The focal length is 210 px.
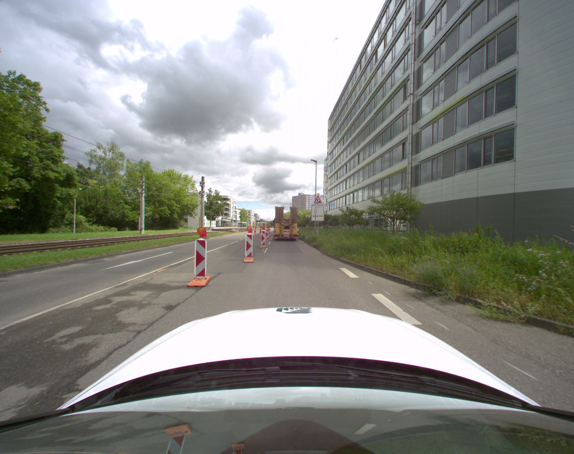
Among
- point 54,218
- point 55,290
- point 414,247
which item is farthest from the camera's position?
point 54,218

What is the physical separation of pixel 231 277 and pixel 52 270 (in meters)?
6.37

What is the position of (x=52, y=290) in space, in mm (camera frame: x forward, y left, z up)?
(5064, 5617, -1514)

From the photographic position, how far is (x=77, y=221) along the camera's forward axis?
3316cm

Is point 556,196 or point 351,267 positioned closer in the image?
point 351,267

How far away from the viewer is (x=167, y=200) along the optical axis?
52921 millimetres

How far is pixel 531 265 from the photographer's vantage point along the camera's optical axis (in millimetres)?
4270

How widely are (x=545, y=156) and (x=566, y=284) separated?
14168 millimetres

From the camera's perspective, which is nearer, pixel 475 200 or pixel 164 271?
pixel 164 271

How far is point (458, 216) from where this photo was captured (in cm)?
1664

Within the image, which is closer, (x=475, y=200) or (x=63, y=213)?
(x=475, y=200)

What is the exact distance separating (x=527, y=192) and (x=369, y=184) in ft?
67.7

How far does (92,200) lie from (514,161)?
5427 centimetres

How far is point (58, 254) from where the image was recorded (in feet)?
29.1

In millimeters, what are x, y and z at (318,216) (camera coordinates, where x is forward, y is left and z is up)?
(20778, -2687, 867)

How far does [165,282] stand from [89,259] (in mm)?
6220

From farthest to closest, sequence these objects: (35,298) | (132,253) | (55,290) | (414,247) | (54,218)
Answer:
(54,218)
(132,253)
(414,247)
(55,290)
(35,298)

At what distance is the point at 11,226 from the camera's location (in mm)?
25574

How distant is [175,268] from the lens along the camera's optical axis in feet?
25.2

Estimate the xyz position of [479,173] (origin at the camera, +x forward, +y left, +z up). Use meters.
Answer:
(15.14, -13.28, 3.61)

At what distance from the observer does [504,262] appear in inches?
191

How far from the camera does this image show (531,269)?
4.44 m

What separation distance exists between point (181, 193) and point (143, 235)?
31607mm
